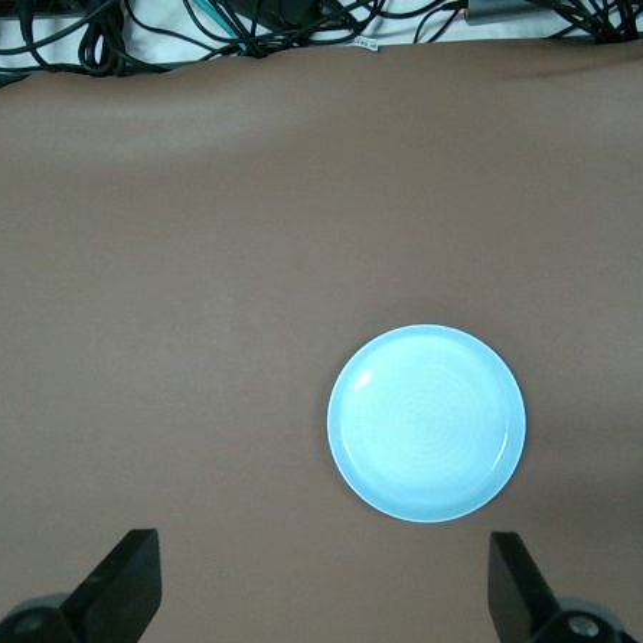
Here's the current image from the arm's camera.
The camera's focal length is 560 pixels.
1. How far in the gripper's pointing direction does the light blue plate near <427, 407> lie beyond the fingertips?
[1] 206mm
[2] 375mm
2
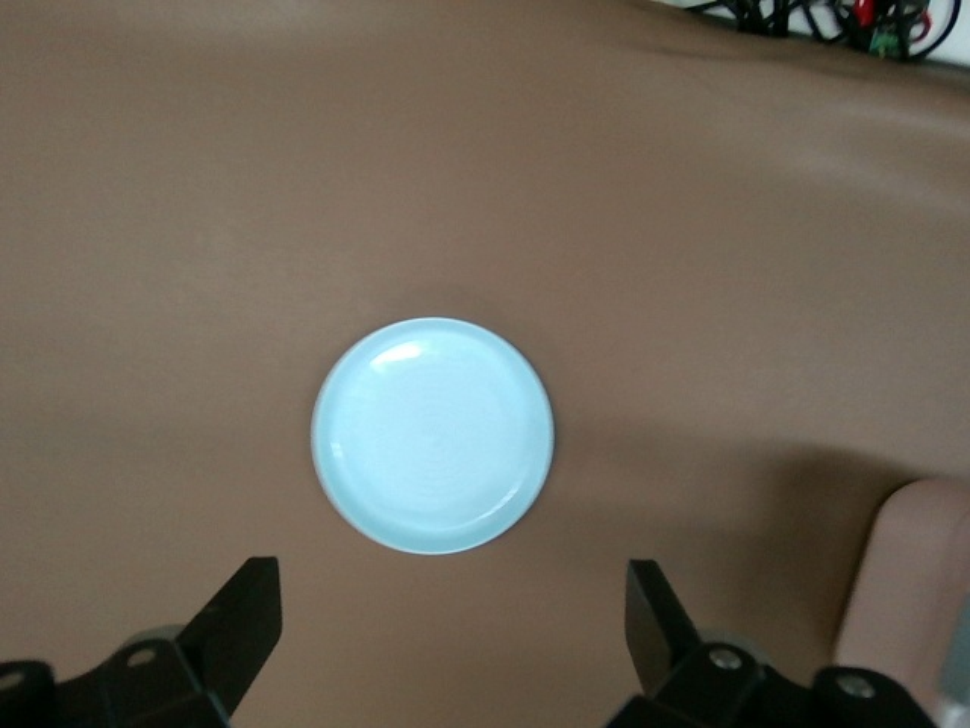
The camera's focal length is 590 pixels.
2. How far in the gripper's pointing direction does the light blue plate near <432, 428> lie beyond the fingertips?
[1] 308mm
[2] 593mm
1
